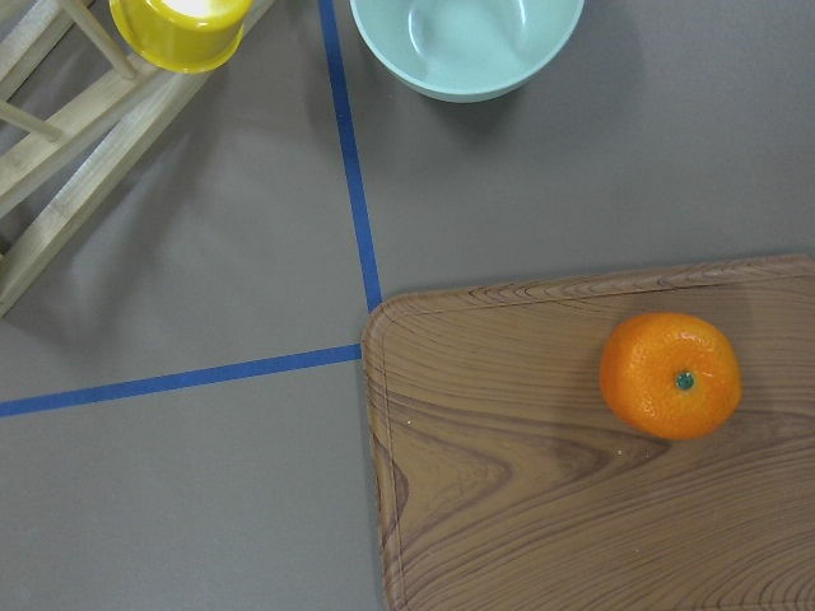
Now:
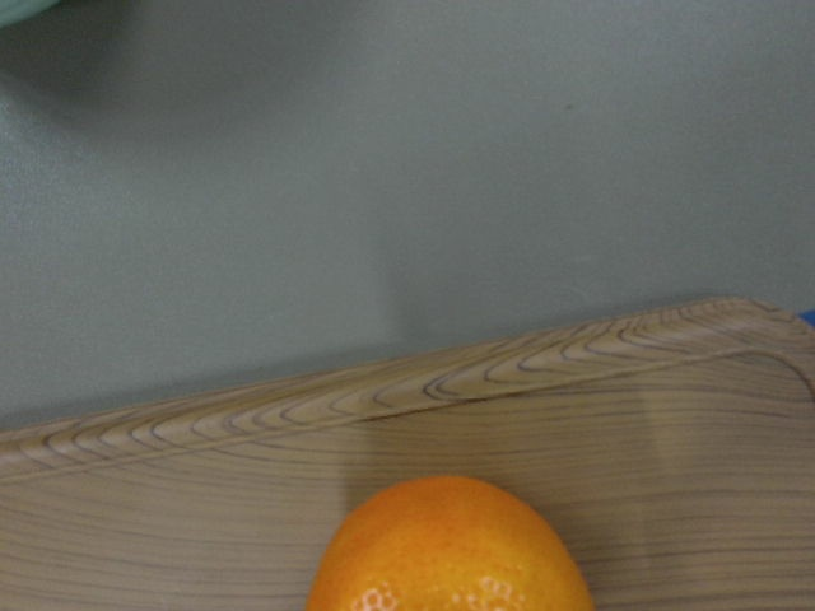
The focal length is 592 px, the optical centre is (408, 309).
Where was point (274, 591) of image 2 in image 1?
[579, 369]
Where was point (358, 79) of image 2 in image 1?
[627, 137]
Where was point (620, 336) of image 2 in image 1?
[749, 265]
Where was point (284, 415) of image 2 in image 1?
[590, 288]
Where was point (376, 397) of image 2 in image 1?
[634, 283]
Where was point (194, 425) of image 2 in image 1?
[546, 290]
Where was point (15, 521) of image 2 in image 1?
[454, 329]
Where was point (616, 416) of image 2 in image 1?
[746, 300]
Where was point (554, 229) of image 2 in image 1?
[717, 216]
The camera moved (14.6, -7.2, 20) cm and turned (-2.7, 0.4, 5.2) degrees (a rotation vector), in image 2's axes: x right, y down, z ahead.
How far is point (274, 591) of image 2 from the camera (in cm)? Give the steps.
Same point in image 1: (579, 369)
Lens distortion: small
Without the rotation = (579, 369) rotated by (2.7, -0.4, -5.2) degrees = (577, 325)
Disparity in x = 577 - 274 = 303 px
Pixels from centre = 577 - 408 = 169 px
Depth = (focal length * move right - pixels from centre * move ahead) / disparity = (592 * 14.6 - 169 * 20) / 303 = (8643.2 - 3380) / 303 = 5263.2 / 303 = 17.4 cm
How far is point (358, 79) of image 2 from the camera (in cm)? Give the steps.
Same point in image 1: (627, 137)
Lens distortion: small
Without the rotation = (627, 137) rotated by (2.7, -0.4, -5.2) degrees = (608, 87)
Disparity in x = 608 - 358 = 250 px
Pixels from centre = 608 - 408 = 200 px
Depth = (focal length * move right - pixels from centre * move ahead) / disparity = (592 * 14.6 - 200 * 20) / 250 = (8643.2 - 4000) / 250 = 4643.2 / 250 = 18.6 cm
